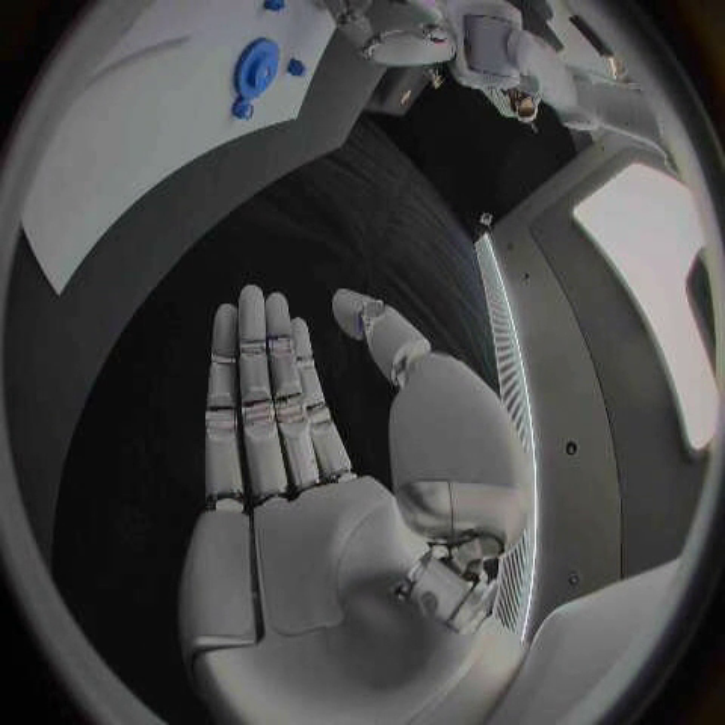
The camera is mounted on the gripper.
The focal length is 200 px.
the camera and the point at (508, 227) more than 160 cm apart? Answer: yes
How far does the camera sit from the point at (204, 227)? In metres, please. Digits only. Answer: 0.239
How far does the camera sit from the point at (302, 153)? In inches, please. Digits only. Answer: 15.4
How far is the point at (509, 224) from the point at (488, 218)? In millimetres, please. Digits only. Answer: 323
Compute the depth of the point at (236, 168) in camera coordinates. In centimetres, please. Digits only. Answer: 22.3
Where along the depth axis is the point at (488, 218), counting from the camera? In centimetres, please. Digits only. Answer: 228.2
